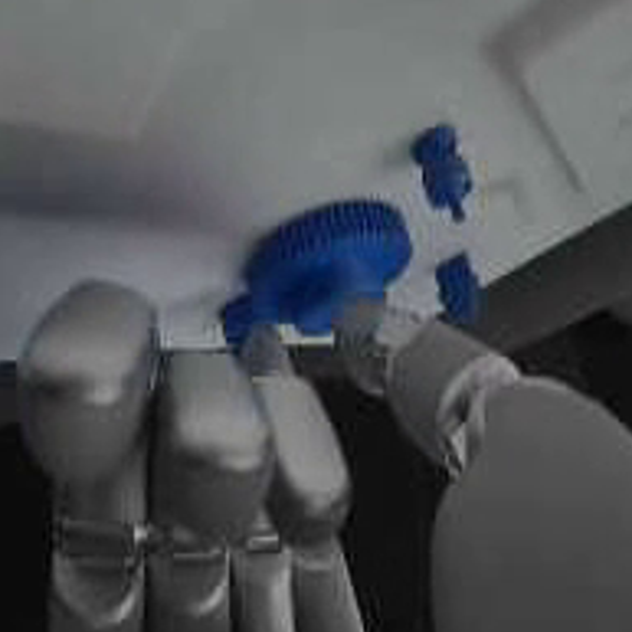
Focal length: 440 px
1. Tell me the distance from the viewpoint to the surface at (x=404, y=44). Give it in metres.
0.088
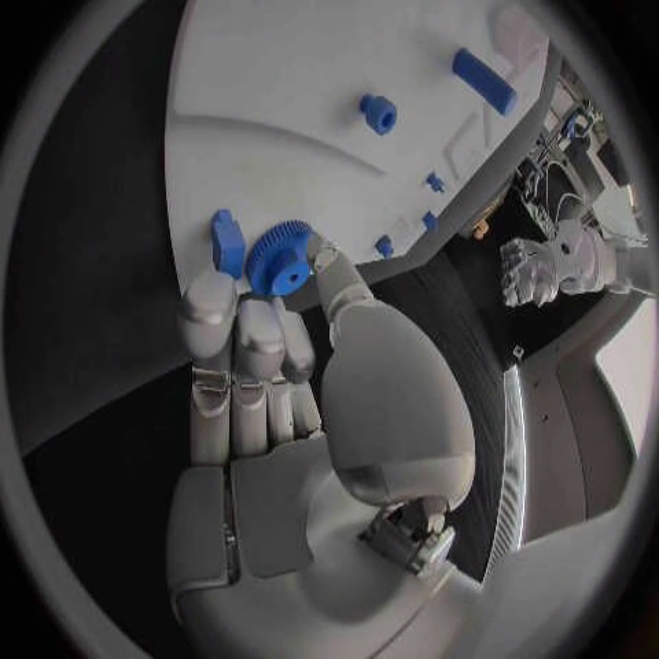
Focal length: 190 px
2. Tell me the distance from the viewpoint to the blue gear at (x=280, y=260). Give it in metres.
0.121
